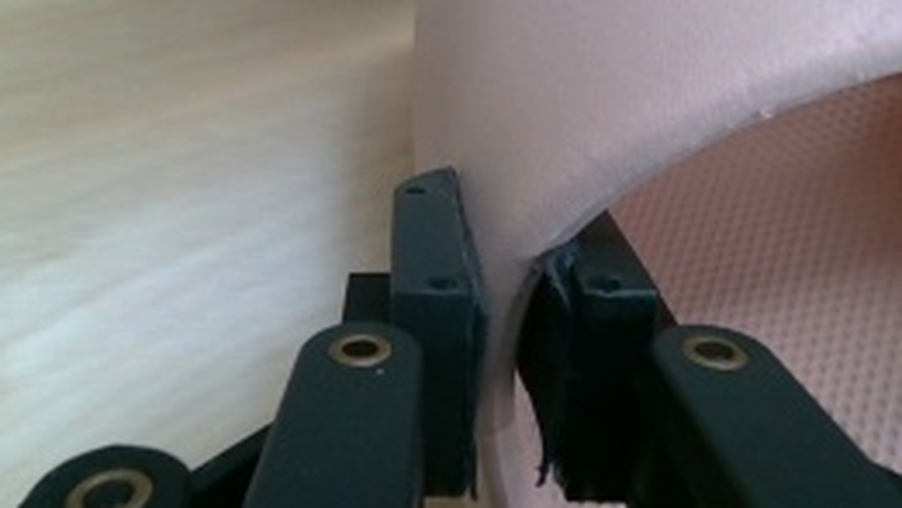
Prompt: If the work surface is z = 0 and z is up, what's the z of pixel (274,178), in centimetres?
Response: 0.0 cm

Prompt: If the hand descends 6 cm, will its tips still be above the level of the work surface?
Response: Yep

